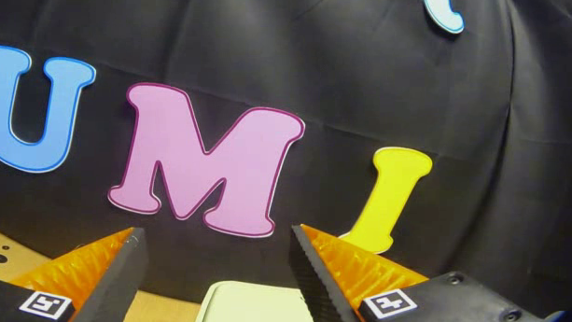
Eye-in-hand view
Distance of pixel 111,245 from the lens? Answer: Roughly 5 inches.
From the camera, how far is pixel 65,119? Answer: Roughly 19 inches.
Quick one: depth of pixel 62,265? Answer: Roughly 4 inches.
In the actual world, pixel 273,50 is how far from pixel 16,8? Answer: Roughly 23 inches.
